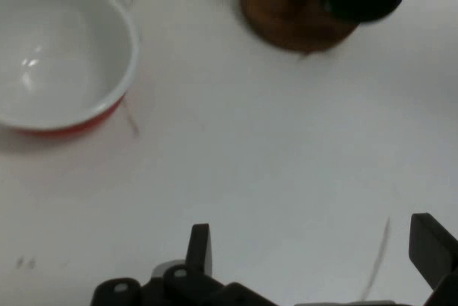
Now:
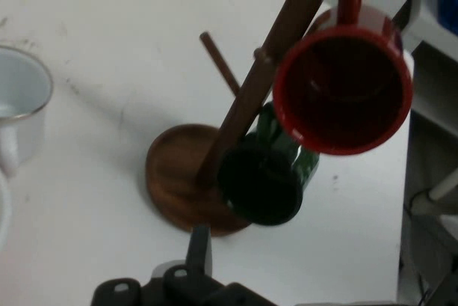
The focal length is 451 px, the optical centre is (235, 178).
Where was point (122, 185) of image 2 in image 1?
[219, 14]
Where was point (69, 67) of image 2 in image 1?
out of view
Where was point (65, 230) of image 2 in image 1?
[179, 60]
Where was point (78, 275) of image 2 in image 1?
[200, 96]
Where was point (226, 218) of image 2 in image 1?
[325, 30]
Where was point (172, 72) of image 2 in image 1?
out of view
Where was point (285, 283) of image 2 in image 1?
[392, 86]
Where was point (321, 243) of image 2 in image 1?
[425, 45]
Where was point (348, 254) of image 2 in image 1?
[454, 51]
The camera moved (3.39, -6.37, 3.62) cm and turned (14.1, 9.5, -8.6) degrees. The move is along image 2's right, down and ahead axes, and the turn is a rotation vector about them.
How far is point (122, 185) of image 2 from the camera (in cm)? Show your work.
In image 1: (219, 14)
Lens distortion: small
Corrected for the turn = (219, 14) rotated by (-14.1, -9.5, 8.6) degrees = (162, 124)
Shift in y = 124 - 185 = -61 px
Pixels from centre = 124 - 178 = -54 px
Depth = (focal length * move down - pixels from centre * move ahead) / shift = (451 * (-6.37) - (-54) * 3.62) / (-61) = (-2872.87 - (-195.48)) / (-61) = -2677.39 / (-61) = 43.9 cm
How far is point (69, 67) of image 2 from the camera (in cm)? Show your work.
In image 1: out of view, so can't triangulate
Depth ~ 50.7 cm
